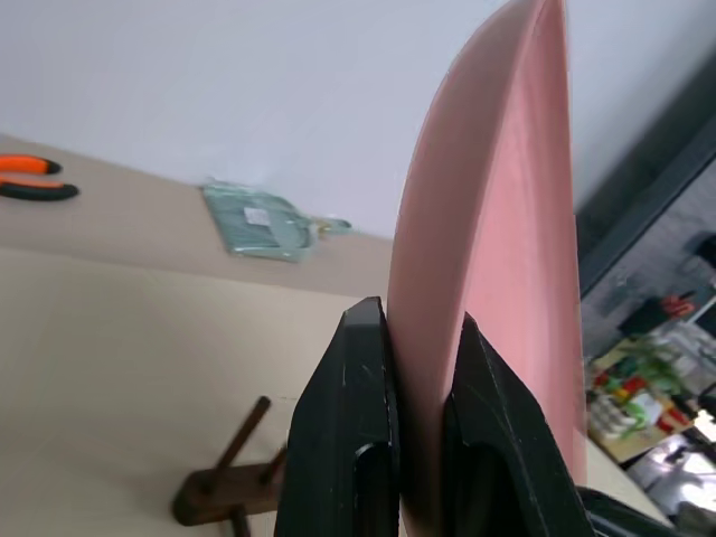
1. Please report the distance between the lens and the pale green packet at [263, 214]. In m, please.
around 0.591 m
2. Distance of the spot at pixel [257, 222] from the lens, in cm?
around 57.0 cm
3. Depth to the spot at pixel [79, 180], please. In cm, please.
around 45.1 cm
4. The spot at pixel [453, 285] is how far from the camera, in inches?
around 2.4 in
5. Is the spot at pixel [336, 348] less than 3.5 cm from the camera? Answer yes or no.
no
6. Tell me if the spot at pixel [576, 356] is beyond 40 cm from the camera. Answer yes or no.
no
